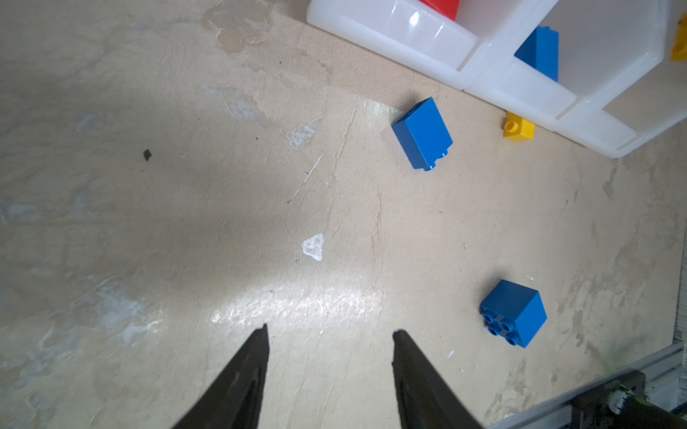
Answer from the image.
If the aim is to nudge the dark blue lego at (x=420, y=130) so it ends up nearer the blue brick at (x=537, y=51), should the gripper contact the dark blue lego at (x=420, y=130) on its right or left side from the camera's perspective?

left

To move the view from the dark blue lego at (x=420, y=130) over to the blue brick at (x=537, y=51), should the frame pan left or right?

right

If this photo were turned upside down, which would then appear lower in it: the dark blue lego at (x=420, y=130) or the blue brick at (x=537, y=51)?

the blue brick

